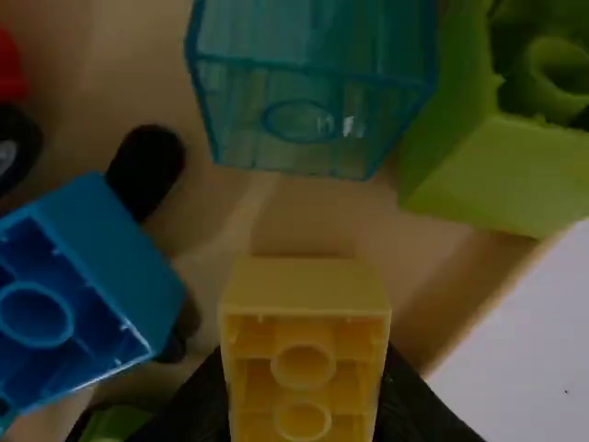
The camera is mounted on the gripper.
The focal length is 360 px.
[request] From the camera, how far is the green block located at (479, 176)?
[reply] Around 59 millimeters.
[request] Quick one: depth of the yellow block located at (306, 293)?
[reply] I'd say 70 millimeters.
[request] Need the closer of the spot at (403, 216) and the spot at (61, 410) to the camera.
[reply] The spot at (403, 216) is nearer the lens.
[request] Please report the distance between the lens and the spot at (183, 378).
[reply] Roughly 102 millimeters from the viewpoint.
